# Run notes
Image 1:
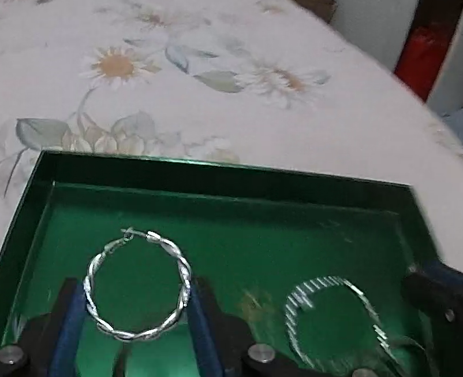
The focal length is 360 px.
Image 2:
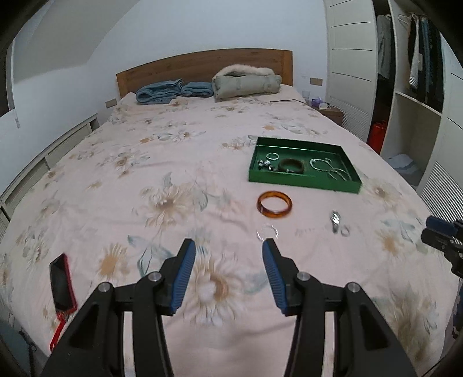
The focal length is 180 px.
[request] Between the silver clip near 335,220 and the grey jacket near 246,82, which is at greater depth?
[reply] The grey jacket
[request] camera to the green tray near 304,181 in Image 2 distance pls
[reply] 15.8 inches
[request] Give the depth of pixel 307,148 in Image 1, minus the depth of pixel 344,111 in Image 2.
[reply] -41.7 inches
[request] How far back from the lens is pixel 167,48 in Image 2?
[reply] 49.2 inches
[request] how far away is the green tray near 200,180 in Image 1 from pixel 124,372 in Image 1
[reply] 5.6 inches
